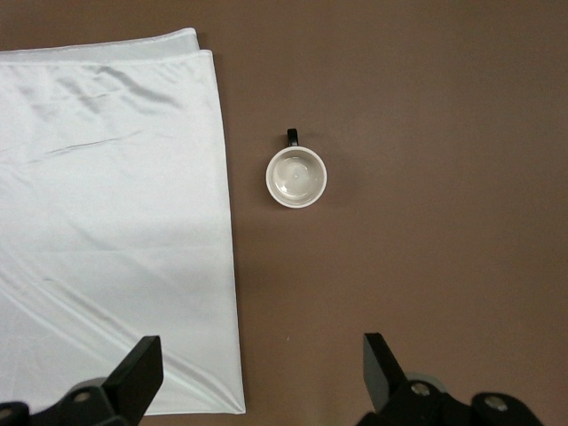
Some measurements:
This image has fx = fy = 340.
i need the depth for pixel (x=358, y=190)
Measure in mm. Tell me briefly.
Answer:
The camera is separated from pixel (x=358, y=190) by 618 mm.
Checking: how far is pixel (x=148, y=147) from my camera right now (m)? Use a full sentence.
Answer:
The estimated depth of pixel (x=148, y=147) from the camera is 0.613 m.
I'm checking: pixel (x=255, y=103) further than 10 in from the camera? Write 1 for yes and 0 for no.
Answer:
1
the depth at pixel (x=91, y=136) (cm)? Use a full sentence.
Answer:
In this image, the depth of pixel (x=91, y=136) is roughly 61.2 cm.
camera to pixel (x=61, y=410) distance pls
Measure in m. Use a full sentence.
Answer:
Seen from the camera, pixel (x=61, y=410) lies at a depth of 0.099 m.
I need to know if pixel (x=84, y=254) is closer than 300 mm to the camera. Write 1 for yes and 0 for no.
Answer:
0
